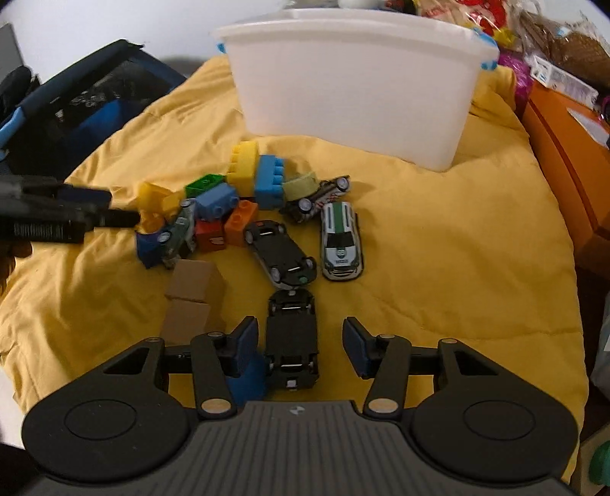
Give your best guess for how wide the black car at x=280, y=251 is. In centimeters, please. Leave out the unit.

3

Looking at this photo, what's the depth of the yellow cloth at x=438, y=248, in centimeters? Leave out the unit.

20

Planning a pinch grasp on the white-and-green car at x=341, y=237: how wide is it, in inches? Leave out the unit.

1

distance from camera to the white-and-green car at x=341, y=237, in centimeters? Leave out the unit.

19

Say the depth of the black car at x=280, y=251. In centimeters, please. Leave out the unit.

20

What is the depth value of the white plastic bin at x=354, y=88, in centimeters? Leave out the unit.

22

